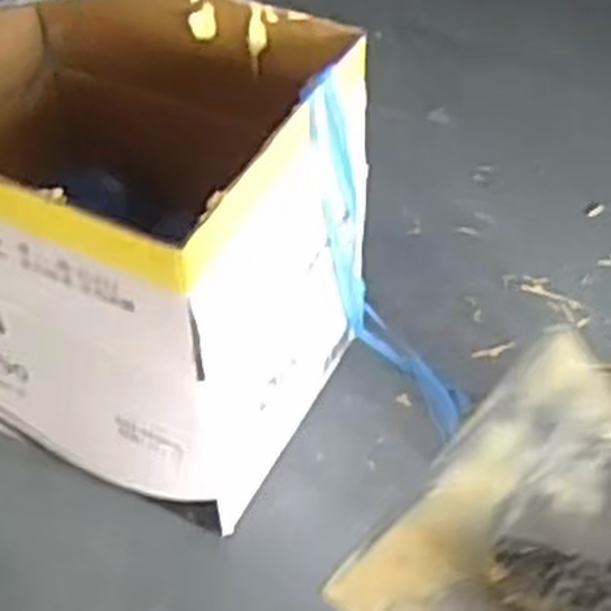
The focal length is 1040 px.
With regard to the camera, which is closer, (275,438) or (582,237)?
(275,438)

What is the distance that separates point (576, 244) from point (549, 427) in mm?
809

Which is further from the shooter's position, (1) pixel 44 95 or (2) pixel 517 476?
(1) pixel 44 95

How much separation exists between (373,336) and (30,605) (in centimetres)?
42.1

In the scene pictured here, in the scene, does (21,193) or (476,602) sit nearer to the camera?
(476,602)

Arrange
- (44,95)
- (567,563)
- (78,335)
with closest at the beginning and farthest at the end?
(567,563), (78,335), (44,95)

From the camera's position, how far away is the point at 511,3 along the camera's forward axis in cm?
132.2

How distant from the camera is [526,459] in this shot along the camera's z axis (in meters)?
0.402

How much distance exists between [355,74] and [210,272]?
20.9cm

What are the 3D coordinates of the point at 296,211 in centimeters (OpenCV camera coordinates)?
(-0.7, -7.2, 80.7)

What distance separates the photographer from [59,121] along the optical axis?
1.048m

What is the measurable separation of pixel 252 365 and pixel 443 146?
56.7 centimetres

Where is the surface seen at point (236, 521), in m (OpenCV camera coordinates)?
(-0.062, 0.195, 0.922)

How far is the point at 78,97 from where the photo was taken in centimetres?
102.7

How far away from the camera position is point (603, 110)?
4.252 feet

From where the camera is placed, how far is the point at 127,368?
79.5 centimetres

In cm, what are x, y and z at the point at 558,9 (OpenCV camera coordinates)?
(30.5, -35.7, 131.3)

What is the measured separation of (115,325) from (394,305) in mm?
417

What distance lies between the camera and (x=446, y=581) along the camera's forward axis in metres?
0.381

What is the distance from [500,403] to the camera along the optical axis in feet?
1.353

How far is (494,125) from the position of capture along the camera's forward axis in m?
1.311

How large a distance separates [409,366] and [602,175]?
401 mm

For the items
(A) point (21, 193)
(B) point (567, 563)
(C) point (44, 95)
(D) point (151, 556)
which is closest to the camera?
(B) point (567, 563)
